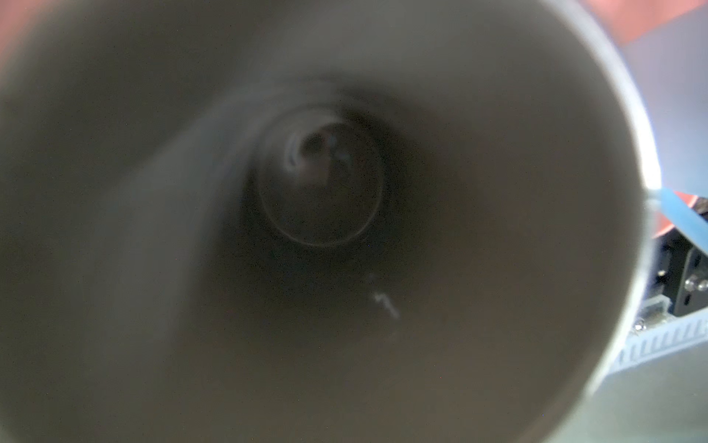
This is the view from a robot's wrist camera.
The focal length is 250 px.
Depth estimate for the point at (305, 369), please. (Unit: m)
0.074

Depth estimate for the point at (258, 399), please. (Unit: m)
0.062

Depth estimate for the point at (625, 76), please. (Unit: m)
0.040

Depth estimate for the point at (619, 105), please. (Unit: m)
0.042

Depth estimate for the point at (284, 363), please. (Unit: m)
0.075

Depth estimate for the point at (423, 358), please. (Unit: m)
0.069

